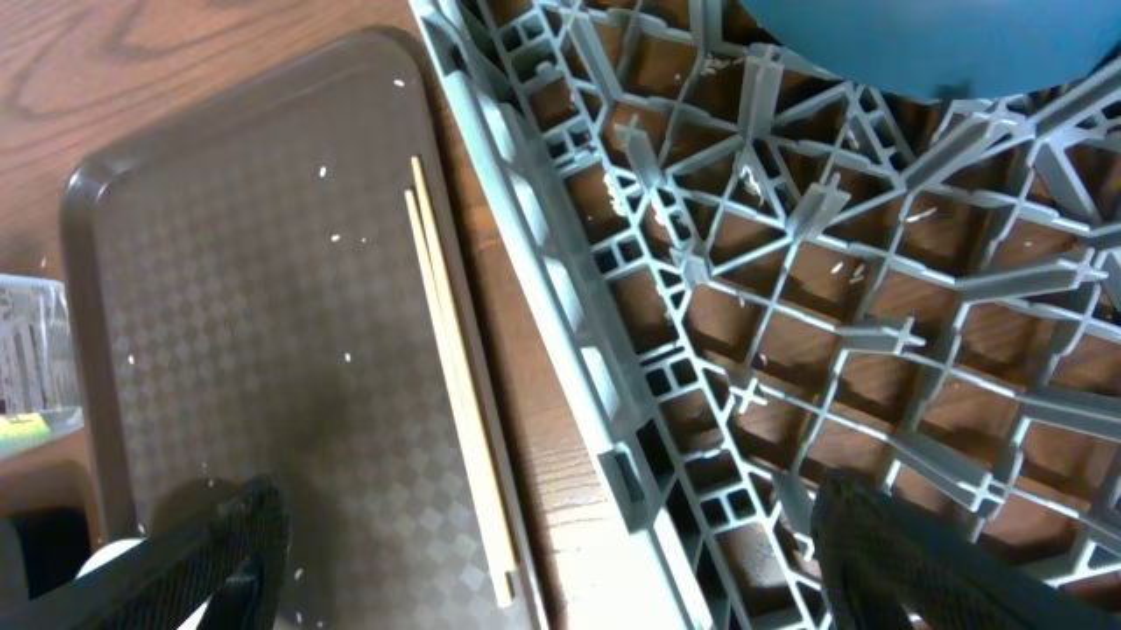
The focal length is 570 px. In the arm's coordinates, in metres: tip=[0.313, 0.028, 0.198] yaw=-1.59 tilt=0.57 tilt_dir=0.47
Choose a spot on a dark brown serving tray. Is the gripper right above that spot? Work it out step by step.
Dark brown serving tray: pixel (258, 359)
Spot straight below the gripper: (670, 407)
Gap right in the image ~ -0.260 m
Gap up in the image ~ 0.020 m
Image right, in the arm's axes = (cos(yaw), sin(yaw)) = (cos(-1.59), sin(-1.59)) = (-0.019, -1.000)
Image up, in the arm's axes = (-sin(yaw), cos(yaw)) = (1.000, -0.019)
Move = gap right * image right + gap up * image up = -0.260 * (-0.019, -1.000) + 0.020 * (1.000, -0.019) = (0.025, 0.260) m
Target = tip + move = (0.313, 0.028) + (0.025, 0.260) = (0.338, 0.288) m
Distance to move = sqrt(0.025**2 + 0.260**2) = 0.261 m
Lined up (within 0.02 m)? 0.261 >= 0.02, so no
